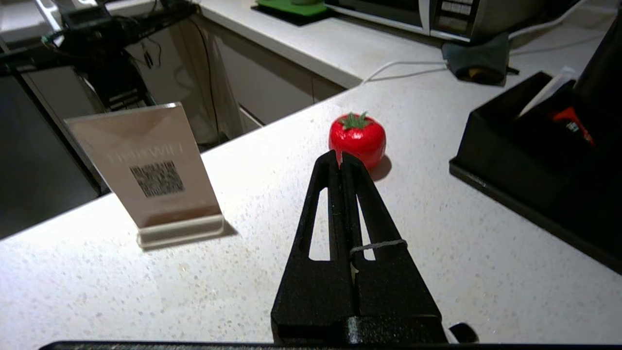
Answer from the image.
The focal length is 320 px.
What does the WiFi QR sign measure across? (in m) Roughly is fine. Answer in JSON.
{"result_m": 0.04}
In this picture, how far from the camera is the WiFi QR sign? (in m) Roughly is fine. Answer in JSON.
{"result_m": 0.33}
